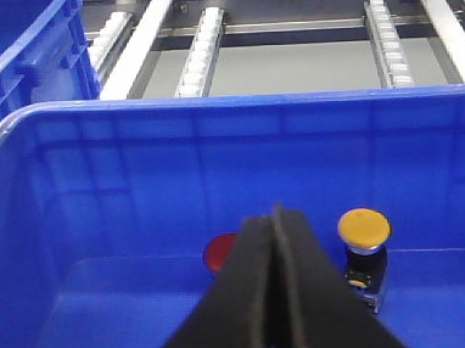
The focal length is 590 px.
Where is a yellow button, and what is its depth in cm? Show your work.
Location: (364, 228)
Edge pixels: (337, 228), (390, 228)
Size in pixels = 390 - 337 = 53 px
Real size ≈ 3.8 cm
Depth = focal length * real size / size in pixels = 590 * 3.8 / 53 = 42.3 cm
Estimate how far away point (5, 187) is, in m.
0.435
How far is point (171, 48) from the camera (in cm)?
107.9
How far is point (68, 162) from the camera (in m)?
0.489
